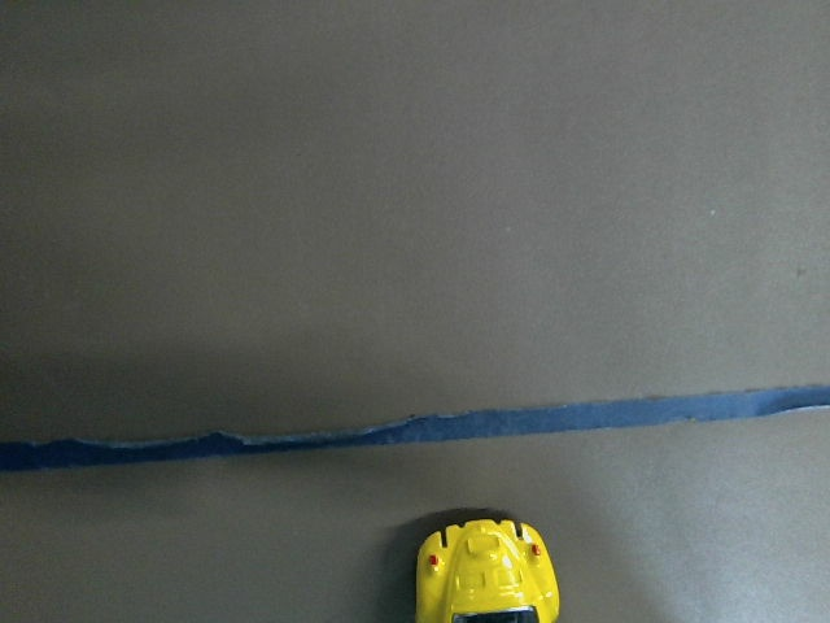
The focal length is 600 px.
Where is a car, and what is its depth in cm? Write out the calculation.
Position in the image: (489, 579)
Endpoints: (416, 571), (555, 571)
Size in the image = 555 - 416 = 139 px
Real size ≈ 4.4 cm
Distance = focal length · real size / size in the image = 600 · 4.4 / 139 = 19.0 cm
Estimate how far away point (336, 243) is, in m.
0.182
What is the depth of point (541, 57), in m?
0.173
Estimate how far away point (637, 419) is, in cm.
20.1
